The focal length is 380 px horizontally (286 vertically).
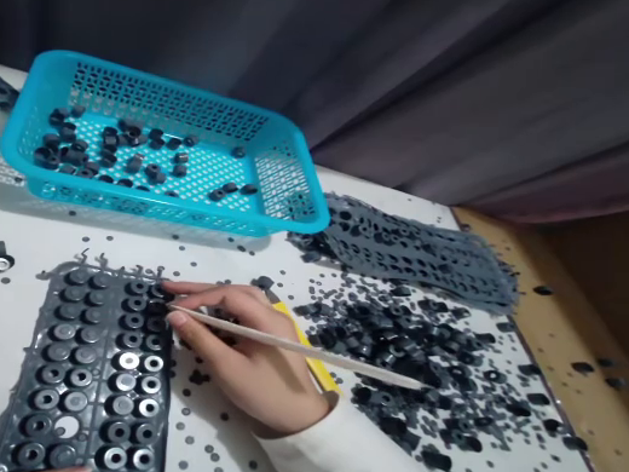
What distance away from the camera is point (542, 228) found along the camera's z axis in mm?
791

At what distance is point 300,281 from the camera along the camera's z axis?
392 millimetres

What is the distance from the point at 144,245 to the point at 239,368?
0.496 feet

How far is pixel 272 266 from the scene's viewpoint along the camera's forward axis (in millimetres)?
380

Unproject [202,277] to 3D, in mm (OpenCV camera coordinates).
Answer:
(-88, 46, 314)

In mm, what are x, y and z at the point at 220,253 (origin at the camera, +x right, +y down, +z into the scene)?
(-81, 21, 347)

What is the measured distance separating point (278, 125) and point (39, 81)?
10.12 inches

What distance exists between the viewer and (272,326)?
0.776 feet

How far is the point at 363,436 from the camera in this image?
239 millimetres

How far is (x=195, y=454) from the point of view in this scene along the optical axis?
0.23m

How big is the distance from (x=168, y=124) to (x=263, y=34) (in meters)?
0.13

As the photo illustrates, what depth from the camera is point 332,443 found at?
22.7 cm

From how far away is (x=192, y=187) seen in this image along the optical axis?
375 millimetres

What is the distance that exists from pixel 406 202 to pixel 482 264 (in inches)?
5.34

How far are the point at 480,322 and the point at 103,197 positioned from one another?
457 mm

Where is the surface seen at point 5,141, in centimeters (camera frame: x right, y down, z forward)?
(-19.6, -8.8, 20.0)

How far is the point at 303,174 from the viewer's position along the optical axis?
407 millimetres
